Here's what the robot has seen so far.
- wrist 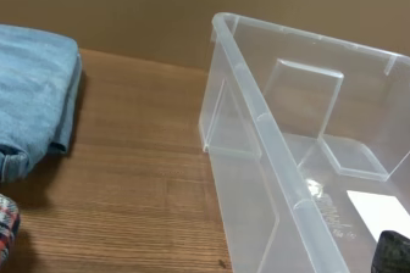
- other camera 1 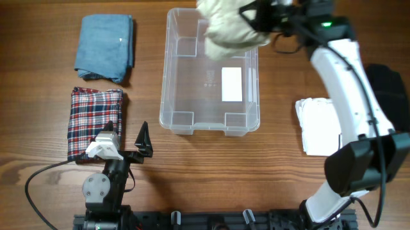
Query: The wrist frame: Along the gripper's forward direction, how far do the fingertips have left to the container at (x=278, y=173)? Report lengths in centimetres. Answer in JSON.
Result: {"result_cm": 11}
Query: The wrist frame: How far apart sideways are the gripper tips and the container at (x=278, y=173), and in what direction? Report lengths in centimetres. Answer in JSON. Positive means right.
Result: {"right_cm": 5}
